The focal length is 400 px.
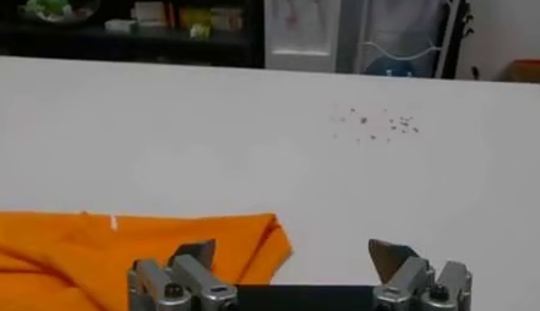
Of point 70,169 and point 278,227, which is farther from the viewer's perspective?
point 70,169

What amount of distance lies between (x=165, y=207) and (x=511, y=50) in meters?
1.968

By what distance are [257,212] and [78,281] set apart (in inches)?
6.89

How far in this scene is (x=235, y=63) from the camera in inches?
75.95

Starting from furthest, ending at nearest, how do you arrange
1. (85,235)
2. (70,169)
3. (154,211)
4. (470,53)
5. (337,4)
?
(470,53) → (337,4) → (70,169) → (154,211) → (85,235)

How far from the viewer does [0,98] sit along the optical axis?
2.026 ft

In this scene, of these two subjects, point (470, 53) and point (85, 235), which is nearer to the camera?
point (85, 235)

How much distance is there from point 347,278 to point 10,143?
45.3 cm

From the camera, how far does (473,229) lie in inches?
15.64

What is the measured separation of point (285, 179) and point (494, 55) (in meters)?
1.829

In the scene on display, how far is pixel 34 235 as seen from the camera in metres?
0.379

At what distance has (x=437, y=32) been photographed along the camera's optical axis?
1.789 m

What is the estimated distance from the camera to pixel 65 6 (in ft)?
5.950

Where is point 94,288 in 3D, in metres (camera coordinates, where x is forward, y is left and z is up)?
(0.327, 0.143, -0.108)

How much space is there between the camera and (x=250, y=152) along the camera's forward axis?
50.3 centimetres

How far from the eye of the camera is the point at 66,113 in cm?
58.3

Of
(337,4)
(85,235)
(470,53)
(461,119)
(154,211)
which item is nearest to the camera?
(85,235)

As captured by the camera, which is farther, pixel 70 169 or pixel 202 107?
pixel 202 107

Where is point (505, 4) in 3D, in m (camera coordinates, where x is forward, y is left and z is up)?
(1.758, -1.035, 0.665)

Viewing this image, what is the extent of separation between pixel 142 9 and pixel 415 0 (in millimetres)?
1267

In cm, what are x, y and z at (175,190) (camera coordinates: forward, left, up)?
(44.7, 10.4, -3.9)

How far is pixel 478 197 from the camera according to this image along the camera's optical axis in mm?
434

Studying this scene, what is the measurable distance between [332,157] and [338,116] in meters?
0.097
